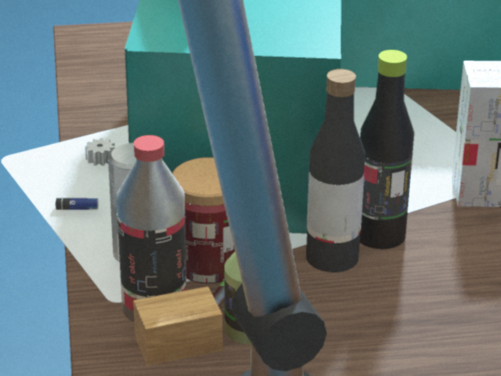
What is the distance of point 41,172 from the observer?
1707mm

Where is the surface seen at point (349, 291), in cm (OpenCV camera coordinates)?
(10.8, 11.4, 150.4)

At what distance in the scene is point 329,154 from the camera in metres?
1.460

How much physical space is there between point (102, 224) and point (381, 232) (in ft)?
1.073

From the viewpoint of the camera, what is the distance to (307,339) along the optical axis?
1243mm

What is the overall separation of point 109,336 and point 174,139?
0.801 ft

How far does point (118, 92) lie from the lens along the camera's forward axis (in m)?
1.890

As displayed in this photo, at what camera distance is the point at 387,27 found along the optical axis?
72.94 inches

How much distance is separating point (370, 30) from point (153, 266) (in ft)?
1.956

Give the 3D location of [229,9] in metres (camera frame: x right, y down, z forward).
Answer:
(-0.016, -0.137, 1.053)

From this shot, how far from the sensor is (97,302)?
1.482 metres

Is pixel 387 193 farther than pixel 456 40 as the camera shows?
No

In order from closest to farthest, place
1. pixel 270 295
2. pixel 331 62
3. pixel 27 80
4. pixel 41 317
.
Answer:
pixel 270 295, pixel 331 62, pixel 41 317, pixel 27 80

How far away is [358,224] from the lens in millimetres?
1519

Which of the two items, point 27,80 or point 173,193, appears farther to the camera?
point 27,80

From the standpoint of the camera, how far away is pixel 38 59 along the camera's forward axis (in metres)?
3.763

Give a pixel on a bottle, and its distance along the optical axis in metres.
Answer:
(387, 157), 1.508 metres

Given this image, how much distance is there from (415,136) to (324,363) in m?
0.484
